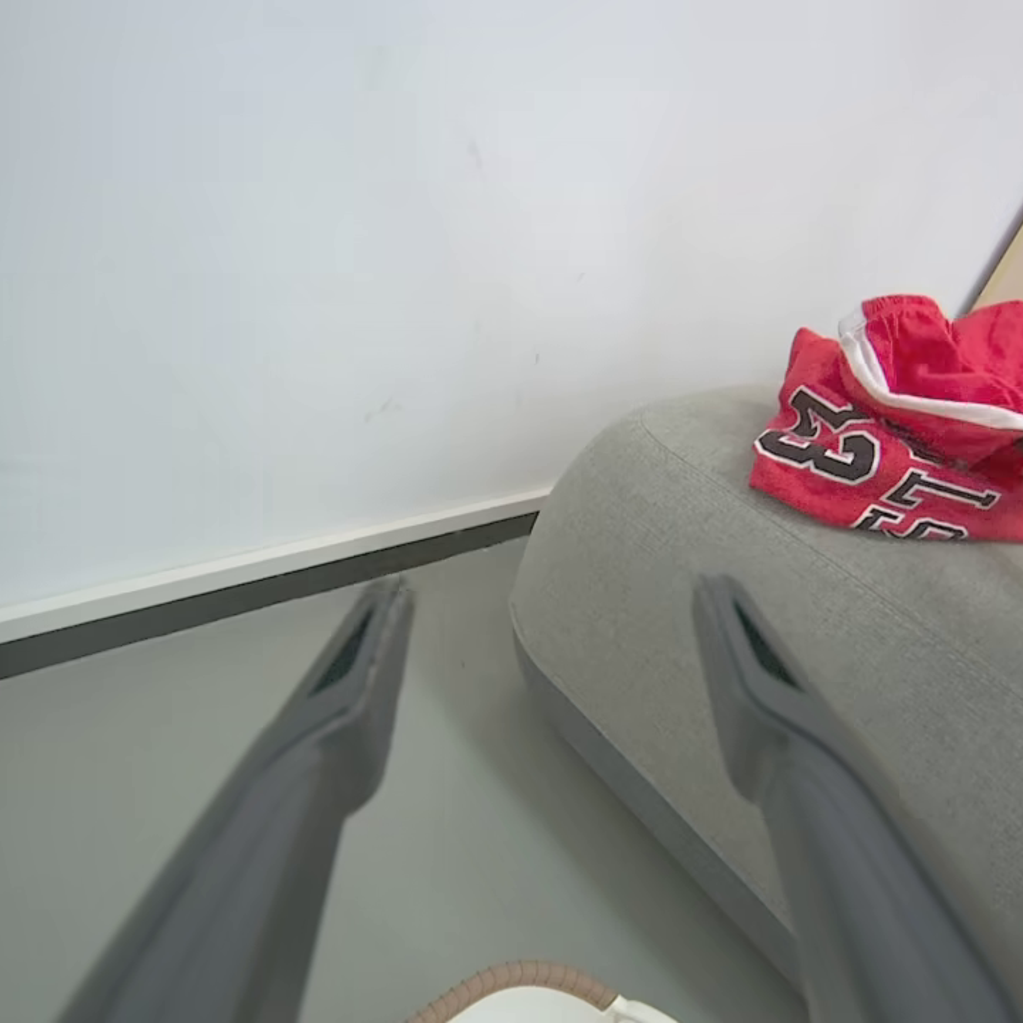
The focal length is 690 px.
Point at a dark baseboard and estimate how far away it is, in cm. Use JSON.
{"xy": [20, 651], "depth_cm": 55.2}
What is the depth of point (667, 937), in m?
0.548
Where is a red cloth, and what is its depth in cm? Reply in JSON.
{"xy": [892, 463], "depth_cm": 42.3}
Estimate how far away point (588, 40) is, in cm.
57.0
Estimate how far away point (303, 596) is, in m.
0.728
